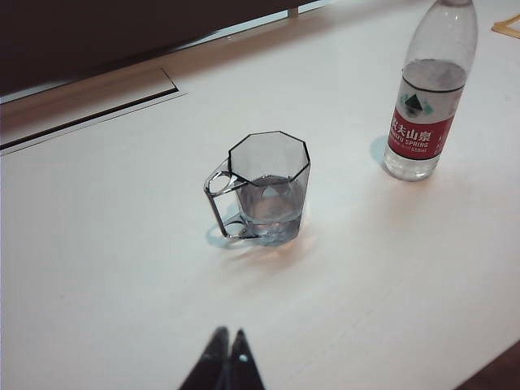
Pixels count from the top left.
The axial distance from the jaws to the mug at (266, 166) is 12.0 in.
Pointing the fingers straight at the bottle at (443, 45) calls for a shift of 6.7 in to the right and 1.4 in up.
The forward distance from the fingertips along the gripper's axis to the bottle at (443, 45) is 12.0 in.
The arm's lateral step to align the jaws with the mug at (266, 166) is 0.2 in to the right.
